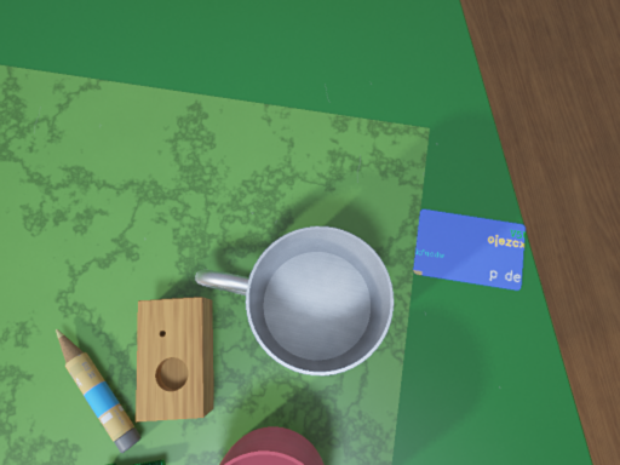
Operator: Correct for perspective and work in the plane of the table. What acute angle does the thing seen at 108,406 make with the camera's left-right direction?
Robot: 53°
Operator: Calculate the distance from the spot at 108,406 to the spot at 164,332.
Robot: 0.067 meters
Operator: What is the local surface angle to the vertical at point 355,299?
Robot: 90°
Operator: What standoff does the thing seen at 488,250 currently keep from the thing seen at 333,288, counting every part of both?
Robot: 0.039 meters
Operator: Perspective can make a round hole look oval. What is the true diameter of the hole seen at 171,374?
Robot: 0.023 meters
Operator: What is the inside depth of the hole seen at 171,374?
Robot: 0.013 meters
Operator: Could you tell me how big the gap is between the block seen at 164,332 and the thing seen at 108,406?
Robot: 0.014 meters
